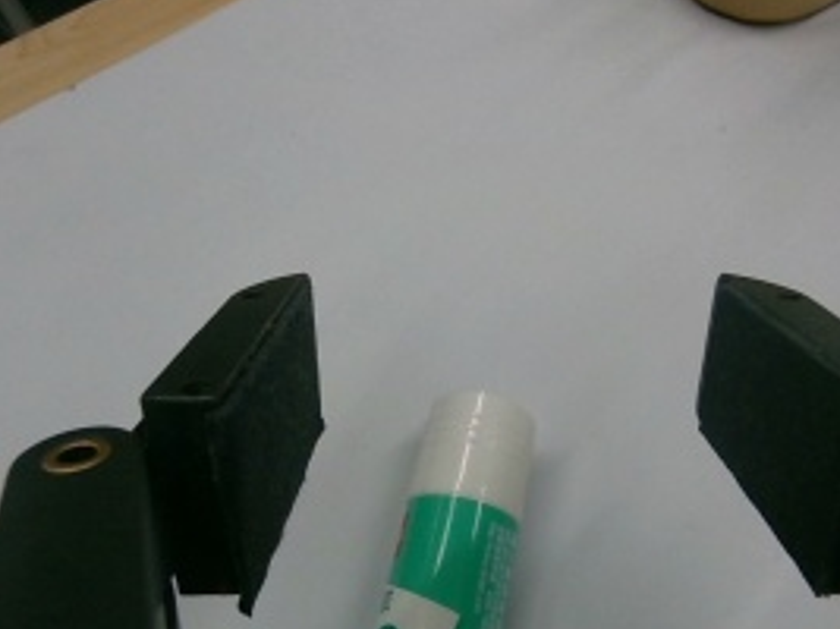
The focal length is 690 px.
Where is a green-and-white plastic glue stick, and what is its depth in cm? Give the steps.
Pixel: (442, 614)
Edges: (399, 557), (509, 582)
Size in pixels = √((509 - 399)² + (582 - 557)²) = 113 px
True size ≈ 2.3 cm
Distance = focal length × true size / size in pixels = 690 × 2.3 / 113 = 14.0 cm
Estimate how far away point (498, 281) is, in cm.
20.7
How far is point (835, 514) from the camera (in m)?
0.079
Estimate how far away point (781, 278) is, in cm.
19.8
